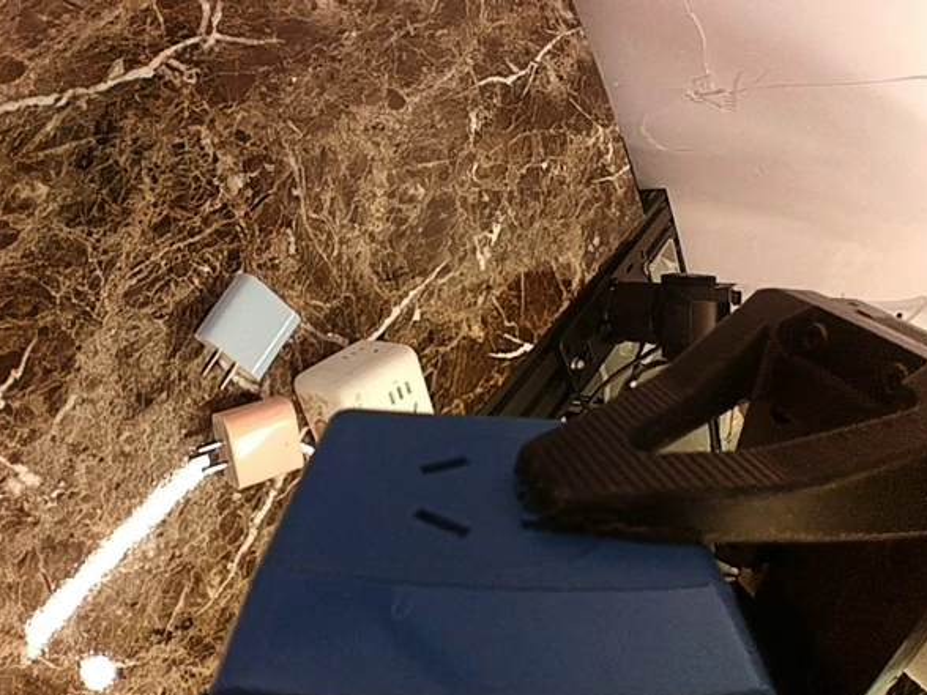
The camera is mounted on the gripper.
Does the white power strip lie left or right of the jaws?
Left, that's it.
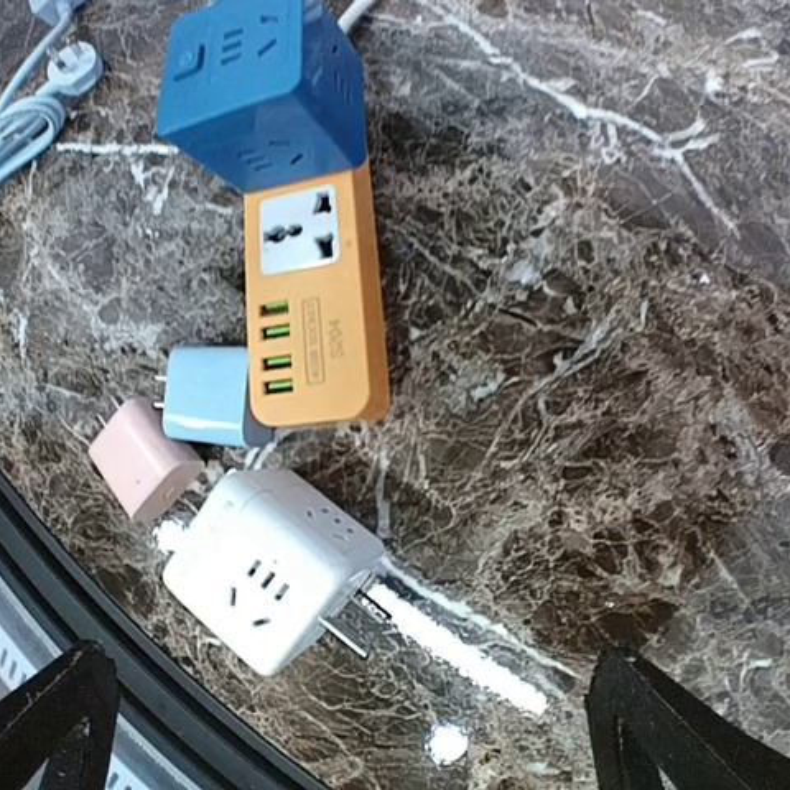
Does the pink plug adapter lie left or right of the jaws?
Left, that's it.
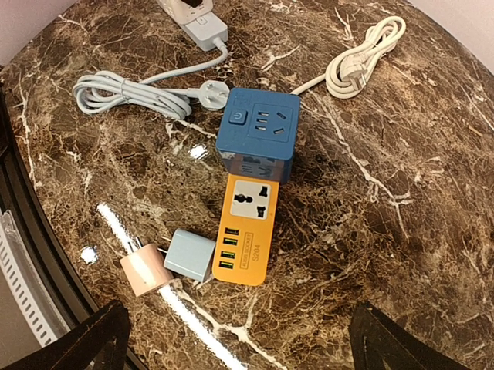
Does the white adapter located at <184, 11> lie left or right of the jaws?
Left, that's it.
